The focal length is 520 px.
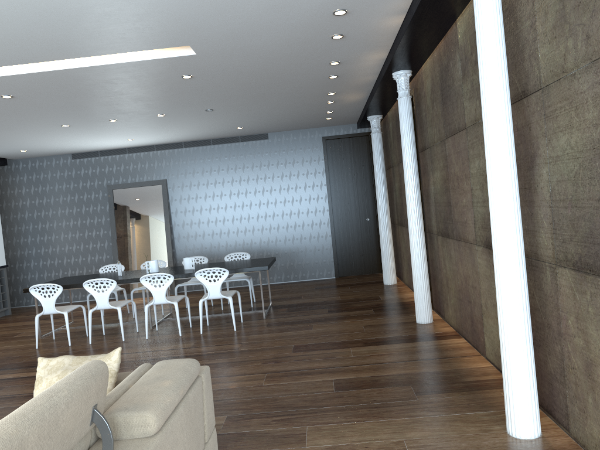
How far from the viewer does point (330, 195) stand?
10.3m

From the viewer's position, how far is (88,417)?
1948mm

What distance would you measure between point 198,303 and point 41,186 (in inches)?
173

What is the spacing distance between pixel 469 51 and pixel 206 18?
2.09 metres

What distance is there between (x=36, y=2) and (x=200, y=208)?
7.06 metres

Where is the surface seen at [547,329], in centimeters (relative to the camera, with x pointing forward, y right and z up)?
(317, 151, -64)

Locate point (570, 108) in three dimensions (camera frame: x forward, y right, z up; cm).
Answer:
(263, 137, 59)

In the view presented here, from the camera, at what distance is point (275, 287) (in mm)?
9887

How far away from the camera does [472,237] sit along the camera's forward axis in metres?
4.57

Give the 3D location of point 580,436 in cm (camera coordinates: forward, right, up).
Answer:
(287, 155, -117)

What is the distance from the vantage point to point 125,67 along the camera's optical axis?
16.6ft

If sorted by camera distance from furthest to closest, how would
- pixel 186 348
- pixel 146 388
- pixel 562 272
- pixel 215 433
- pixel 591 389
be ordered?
pixel 186 348 > pixel 215 433 > pixel 562 272 > pixel 591 389 > pixel 146 388

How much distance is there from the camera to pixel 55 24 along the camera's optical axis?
3.84m

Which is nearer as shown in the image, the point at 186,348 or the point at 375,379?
the point at 375,379

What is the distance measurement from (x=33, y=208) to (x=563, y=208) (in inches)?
406

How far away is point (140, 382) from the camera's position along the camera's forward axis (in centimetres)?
255

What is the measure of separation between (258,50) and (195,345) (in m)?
3.34

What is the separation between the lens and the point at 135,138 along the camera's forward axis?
9380 millimetres

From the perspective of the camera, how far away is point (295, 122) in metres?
9.37

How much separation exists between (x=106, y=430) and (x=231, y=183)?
8546mm

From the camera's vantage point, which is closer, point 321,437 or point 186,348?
point 321,437

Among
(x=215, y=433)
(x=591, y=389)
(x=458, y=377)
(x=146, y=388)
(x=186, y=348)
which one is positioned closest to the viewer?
(x=146, y=388)

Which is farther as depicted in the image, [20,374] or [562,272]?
[20,374]
